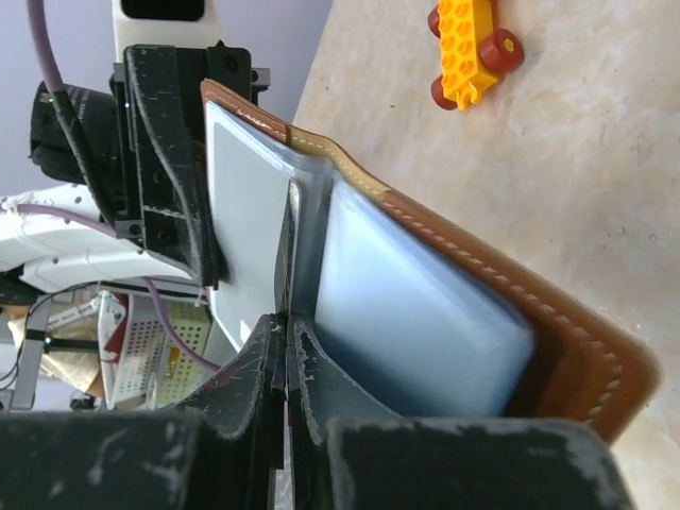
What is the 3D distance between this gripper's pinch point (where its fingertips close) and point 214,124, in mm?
71

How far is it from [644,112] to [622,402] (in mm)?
221

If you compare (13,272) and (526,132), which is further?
(13,272)

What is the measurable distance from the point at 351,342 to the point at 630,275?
17.8cm

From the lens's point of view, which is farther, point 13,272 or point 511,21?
point 13,272

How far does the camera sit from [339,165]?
11.8 cm

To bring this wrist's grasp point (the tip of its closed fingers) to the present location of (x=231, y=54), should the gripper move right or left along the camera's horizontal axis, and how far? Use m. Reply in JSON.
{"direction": "left", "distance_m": 0.036}

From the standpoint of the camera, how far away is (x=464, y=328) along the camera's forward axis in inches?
3.30

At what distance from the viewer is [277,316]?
0.136 m

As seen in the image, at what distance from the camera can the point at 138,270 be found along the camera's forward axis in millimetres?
451

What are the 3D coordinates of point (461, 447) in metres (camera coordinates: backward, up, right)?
(-0.033, -0.013, 0.008)

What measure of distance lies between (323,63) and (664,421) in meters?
0.551

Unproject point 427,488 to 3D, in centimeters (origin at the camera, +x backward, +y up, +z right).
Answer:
(-3.1, -1.5, 0.6)

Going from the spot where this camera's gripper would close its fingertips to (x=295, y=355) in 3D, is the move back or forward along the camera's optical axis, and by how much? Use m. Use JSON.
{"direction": "back", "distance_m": 0.044}

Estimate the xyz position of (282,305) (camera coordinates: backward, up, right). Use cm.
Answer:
(-13.9, -1.5, -1.8)

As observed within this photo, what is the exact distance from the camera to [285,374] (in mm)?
99

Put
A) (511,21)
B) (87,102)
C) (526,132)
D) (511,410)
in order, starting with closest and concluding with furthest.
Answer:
1. (511,410)
2. (87,102)
3. (526,132)
4. (511,21)

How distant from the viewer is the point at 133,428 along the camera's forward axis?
31mm

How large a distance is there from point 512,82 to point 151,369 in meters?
0.827

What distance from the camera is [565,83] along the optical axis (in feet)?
0.926

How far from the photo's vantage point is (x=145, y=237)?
0.742 ft

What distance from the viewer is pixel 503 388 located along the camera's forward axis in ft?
0.266

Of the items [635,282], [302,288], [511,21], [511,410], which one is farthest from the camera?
[511,21]

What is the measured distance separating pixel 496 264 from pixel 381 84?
1.400ft

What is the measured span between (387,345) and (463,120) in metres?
0.289

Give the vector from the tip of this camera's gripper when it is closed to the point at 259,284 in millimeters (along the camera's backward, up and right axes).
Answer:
(-3, 12, -9)

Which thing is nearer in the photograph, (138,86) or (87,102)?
(138,86)
